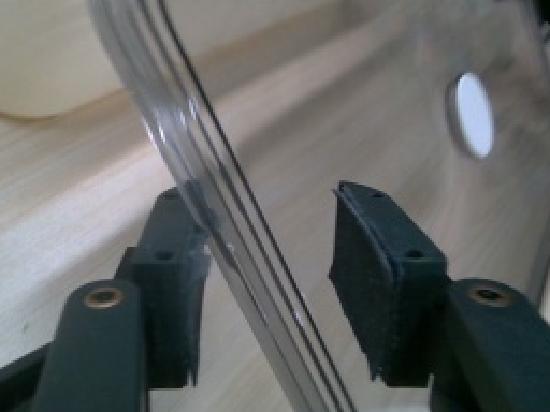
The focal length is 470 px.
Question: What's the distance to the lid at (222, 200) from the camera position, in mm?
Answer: 92 millimetres

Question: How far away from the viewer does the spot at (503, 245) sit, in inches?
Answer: 10 inches

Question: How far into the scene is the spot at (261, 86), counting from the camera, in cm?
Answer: 23 centimetres

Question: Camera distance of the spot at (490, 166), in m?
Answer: 0.30 metres

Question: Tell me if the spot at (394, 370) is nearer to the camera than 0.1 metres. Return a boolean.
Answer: True

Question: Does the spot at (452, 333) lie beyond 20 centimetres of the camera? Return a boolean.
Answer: False

